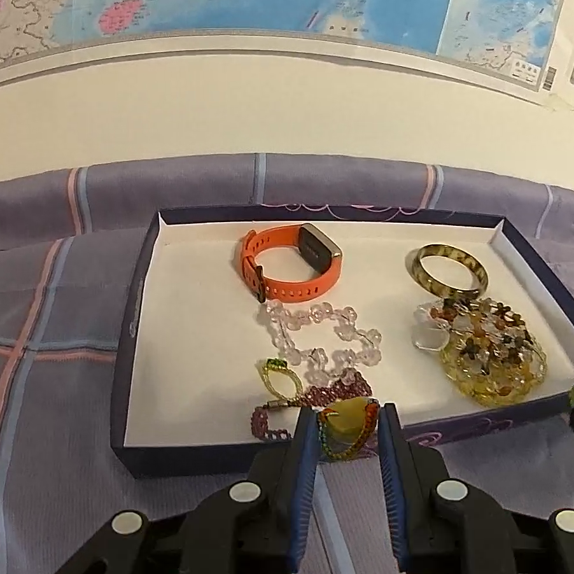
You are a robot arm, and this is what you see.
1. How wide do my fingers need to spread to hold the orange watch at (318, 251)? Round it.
7 centimeters
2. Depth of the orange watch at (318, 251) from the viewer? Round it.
26 centimeters
